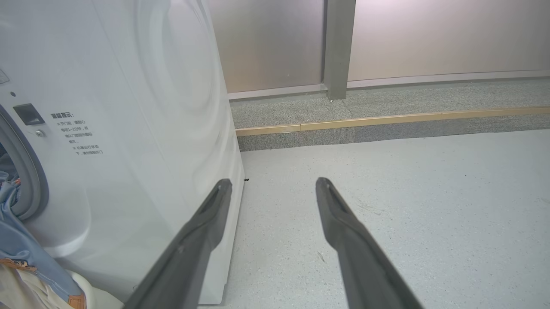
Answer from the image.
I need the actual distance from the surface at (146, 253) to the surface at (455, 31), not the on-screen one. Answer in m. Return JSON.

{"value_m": 1.492}

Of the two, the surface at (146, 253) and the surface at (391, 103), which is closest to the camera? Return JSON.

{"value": "surface at (146, 253)"}

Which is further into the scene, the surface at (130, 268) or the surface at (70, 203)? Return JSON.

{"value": "surface at (130, 268)"}

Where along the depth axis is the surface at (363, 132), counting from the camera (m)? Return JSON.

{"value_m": 0.939}

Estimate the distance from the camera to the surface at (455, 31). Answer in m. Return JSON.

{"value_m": 0.992}

